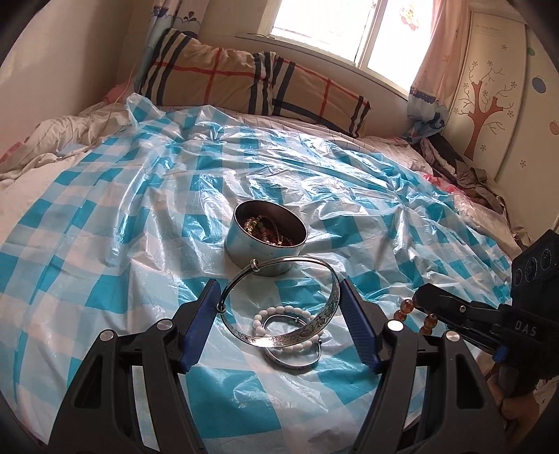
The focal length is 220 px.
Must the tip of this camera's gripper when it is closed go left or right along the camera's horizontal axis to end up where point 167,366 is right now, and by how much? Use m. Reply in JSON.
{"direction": "left", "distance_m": 0.037}

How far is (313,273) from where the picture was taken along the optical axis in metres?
0.279

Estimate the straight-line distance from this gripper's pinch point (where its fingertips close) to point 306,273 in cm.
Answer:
15.3

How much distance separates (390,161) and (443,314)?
0.810m

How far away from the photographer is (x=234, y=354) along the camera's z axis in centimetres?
15.6

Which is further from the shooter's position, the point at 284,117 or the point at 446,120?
the point at 446,120

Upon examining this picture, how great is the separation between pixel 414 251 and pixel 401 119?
132.2 cm

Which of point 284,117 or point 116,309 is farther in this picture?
point 284,117

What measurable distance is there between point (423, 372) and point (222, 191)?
39.8cm

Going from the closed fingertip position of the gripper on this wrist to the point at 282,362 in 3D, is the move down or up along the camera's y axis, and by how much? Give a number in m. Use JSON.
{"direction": "down", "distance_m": 0.082}

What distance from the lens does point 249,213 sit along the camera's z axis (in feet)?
0.984

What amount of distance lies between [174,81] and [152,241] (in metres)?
0.859

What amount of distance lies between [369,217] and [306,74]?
0.926 metres

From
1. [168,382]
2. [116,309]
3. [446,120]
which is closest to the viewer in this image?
[168,382]

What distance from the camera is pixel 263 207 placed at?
313 millimetres

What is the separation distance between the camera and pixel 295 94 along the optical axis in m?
0.914

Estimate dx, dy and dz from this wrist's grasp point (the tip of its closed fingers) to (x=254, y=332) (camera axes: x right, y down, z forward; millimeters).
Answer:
(-22, 66, 57)

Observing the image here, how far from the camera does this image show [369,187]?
56.0 cm

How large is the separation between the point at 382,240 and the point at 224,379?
31.0 centimetres

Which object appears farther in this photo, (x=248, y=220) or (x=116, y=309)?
(x=248, y=220)

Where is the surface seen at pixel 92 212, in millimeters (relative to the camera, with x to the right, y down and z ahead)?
(-268, -21, 226)

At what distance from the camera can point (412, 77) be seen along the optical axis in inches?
42.52

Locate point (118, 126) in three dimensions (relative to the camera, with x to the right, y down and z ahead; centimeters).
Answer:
(-52.3, -33.3, 50.5)

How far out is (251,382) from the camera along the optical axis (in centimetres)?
13.0

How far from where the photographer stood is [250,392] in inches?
4.73

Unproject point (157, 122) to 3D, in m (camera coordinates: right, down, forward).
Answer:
(-0.410, -0.360, 0.589)

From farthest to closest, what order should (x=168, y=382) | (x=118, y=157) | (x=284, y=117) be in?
(x=284, y=117), (x=118, y=157), (x=168, y=382)
